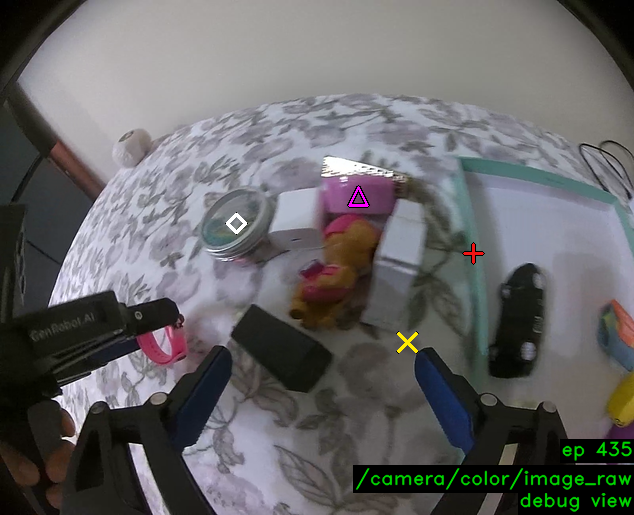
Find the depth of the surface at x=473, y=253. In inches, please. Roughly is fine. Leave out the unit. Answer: 5
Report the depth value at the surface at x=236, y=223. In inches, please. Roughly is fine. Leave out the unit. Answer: 7
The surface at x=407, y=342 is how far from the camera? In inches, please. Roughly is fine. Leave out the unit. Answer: 6
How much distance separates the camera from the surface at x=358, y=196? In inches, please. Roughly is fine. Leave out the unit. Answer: 6
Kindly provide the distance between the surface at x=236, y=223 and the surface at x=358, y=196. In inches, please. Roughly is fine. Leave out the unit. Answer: 4
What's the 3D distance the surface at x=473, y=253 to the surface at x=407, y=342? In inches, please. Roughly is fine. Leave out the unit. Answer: 3
